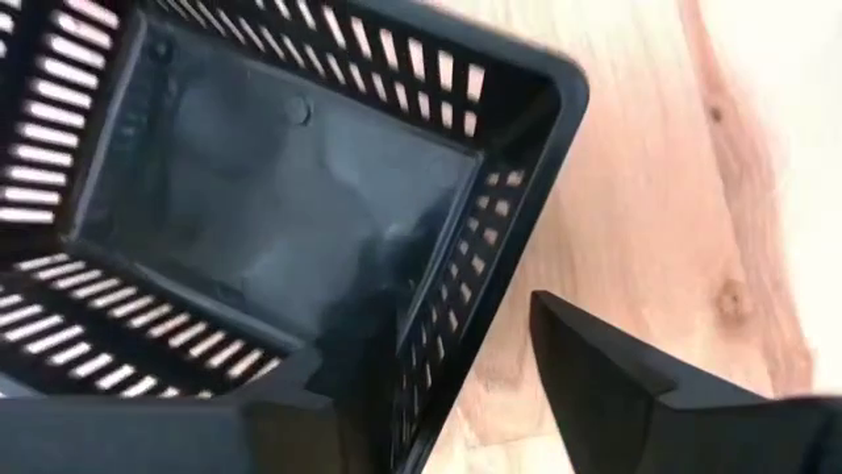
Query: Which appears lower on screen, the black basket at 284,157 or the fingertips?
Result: The fingertips are lower in the photo.
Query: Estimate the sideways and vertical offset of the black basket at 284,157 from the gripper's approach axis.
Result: The sideways and vertical offset from the gripper's axis to the black basket at 284,157 is 55 mm to the left and 34 mm up.
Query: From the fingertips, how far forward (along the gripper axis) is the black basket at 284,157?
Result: The approach-axis offset between the TCP and the black basket at 284,157 is 42 mm.
